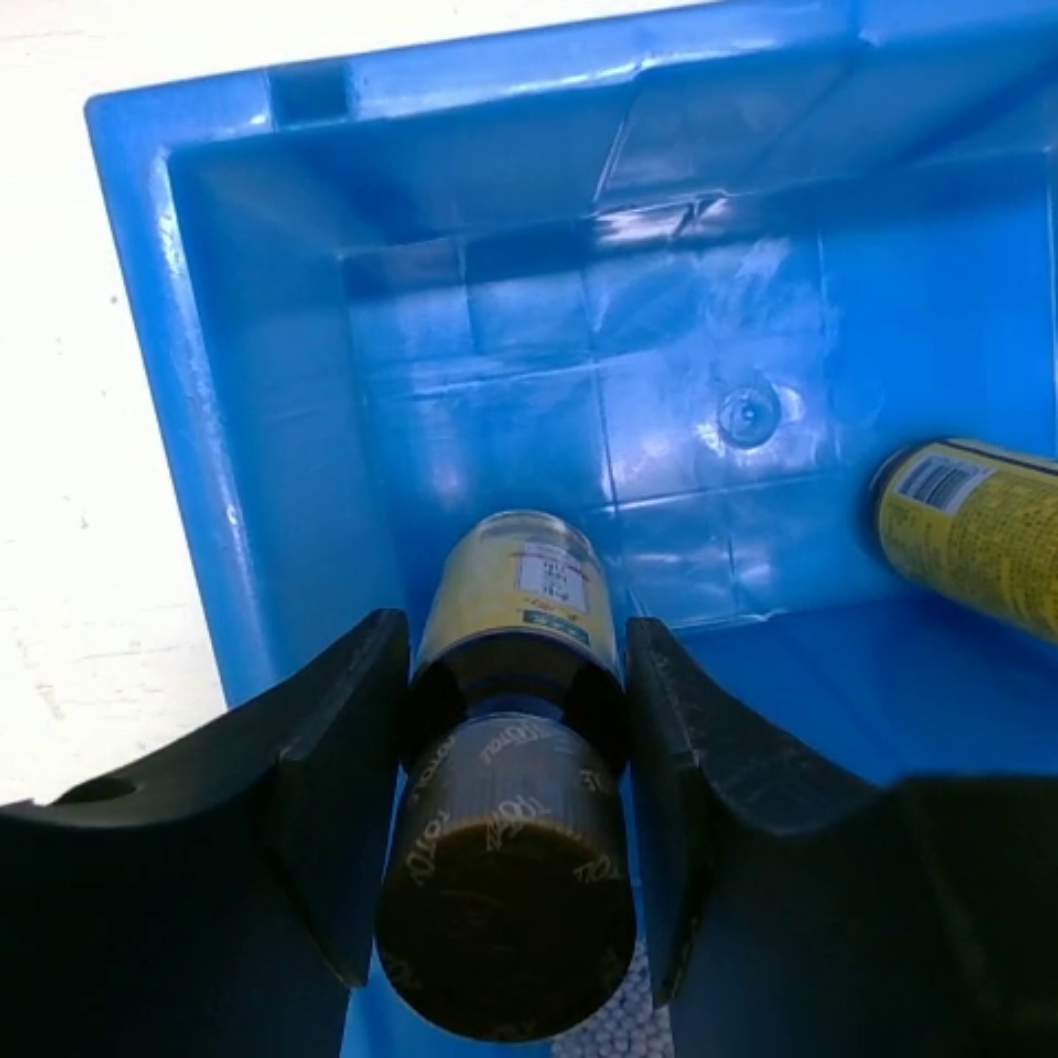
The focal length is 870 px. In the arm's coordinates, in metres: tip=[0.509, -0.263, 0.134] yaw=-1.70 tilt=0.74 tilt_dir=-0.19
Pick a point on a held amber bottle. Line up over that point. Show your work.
Held amber bottle: at (503, 882)
Where the gripper would land: (516, 634)
Gap right in the image: about -0.002 m
Gap up in the image: about -0.015 m
Image right, in the arm's axes = (cos(yaw), sin(yaw)) = (cos(-1.70), sin(-1.70)) = (-0.129, -0.992)
Image up, in the arm's axes = (-sin(yaw), cos(yaw)) = (0.992, -0.129)
Move = gap right * image right + gap up * image up = -0.002 * (-0.129, -0.992) + (-0.015) * (0.992, -0.129) = (-0.015, 0.004) m
Goal = tip + move = (0.509, -0.263) + (-0.015, 0.004) = (0.494, -0.259) m
Length of the move = sqrt((-0.015)^2 + 0.004^2) = 0.016 m
Lined up already (within 0.02 m)? 0.016 < 0.02, so yes
